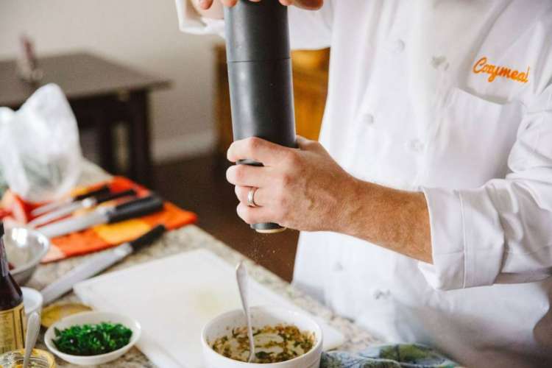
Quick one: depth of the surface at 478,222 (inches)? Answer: 41 in from the camera.
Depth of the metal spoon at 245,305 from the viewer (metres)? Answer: Its depth is about 1.08 m.
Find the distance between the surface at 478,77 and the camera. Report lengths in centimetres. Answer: Looks like 119 cm.
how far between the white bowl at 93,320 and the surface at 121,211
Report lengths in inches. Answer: About 13 in apart.
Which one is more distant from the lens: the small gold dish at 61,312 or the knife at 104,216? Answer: The knife, by depth.
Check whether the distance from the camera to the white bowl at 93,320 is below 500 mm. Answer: No.
